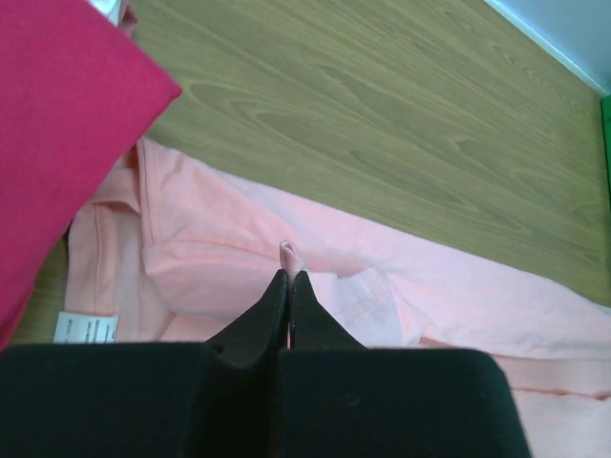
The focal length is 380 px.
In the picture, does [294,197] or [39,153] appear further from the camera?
[294,197]

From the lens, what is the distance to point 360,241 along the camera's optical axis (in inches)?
13.56

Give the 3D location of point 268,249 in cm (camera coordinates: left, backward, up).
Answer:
(3.1, -29.4, -1.2)

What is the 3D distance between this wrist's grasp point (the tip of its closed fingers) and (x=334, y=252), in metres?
0.182

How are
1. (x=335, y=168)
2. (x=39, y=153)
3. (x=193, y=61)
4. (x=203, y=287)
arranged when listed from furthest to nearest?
(x=335, y=168) → (x=193, y=61) → (x=203, y=287) → (x=39, y=153)

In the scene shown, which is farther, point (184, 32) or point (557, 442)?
point (557, 442)

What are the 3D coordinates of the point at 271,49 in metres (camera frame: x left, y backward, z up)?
(0.033, -0.333, 0.165)

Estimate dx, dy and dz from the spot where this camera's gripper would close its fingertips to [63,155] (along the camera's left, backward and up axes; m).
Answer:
(0.103, -0.016, 0.054)

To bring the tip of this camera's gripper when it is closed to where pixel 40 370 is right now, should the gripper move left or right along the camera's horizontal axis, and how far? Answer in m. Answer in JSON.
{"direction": "left", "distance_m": 0.017}

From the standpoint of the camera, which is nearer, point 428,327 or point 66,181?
point 66,181

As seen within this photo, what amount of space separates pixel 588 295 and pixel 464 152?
28.8 cm

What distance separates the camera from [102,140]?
17.5 centimetres

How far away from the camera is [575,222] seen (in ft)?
1.740

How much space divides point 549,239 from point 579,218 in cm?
9.0

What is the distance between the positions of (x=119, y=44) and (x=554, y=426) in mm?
562

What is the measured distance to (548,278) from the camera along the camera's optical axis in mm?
477

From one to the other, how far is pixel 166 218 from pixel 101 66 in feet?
0.342

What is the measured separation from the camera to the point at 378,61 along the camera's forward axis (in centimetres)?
39.3

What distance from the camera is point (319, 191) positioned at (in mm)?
332

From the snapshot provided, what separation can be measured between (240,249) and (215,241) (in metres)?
0.020

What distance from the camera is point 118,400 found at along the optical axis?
3.1 centimetres

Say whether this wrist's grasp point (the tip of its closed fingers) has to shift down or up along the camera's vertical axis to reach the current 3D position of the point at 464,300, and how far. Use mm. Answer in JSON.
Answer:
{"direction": "down", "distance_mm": 52}

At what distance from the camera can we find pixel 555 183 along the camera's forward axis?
20.49 inches

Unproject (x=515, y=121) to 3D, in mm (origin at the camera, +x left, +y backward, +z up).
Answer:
(-278, -498, 151)

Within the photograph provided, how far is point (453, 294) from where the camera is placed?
0.390 metres

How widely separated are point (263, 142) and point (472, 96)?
11.68 inches

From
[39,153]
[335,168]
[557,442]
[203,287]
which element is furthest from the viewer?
[557,442]
